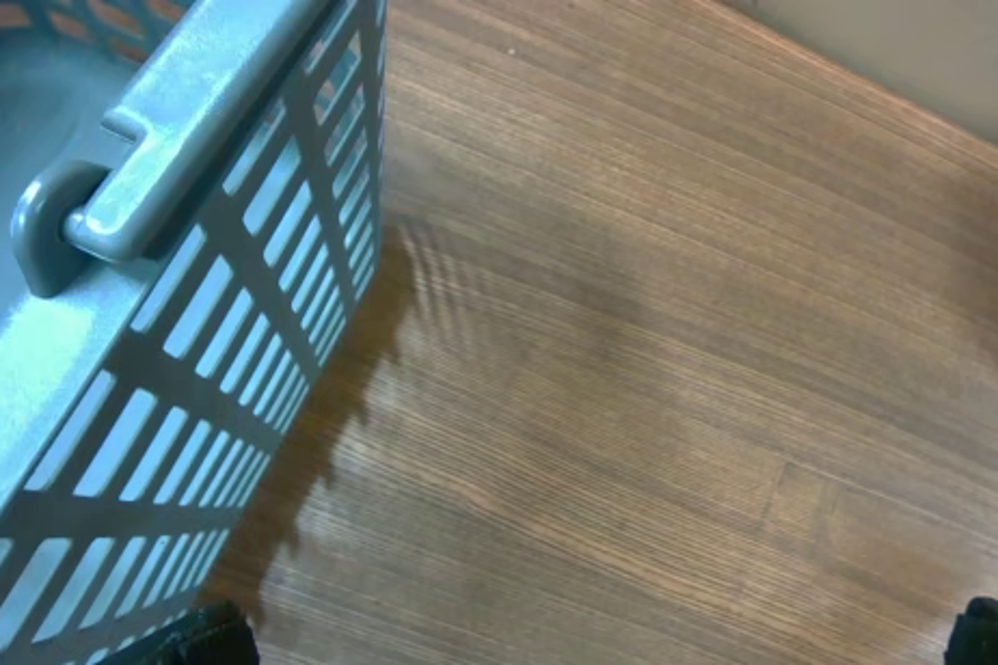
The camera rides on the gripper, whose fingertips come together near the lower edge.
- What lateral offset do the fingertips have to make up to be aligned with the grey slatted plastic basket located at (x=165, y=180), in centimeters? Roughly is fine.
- 7 centimeters left or so.
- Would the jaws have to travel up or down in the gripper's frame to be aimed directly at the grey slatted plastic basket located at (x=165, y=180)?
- It's up in the gripper's frame.
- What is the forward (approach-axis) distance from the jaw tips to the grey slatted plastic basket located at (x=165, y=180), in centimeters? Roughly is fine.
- 4 centimeters.
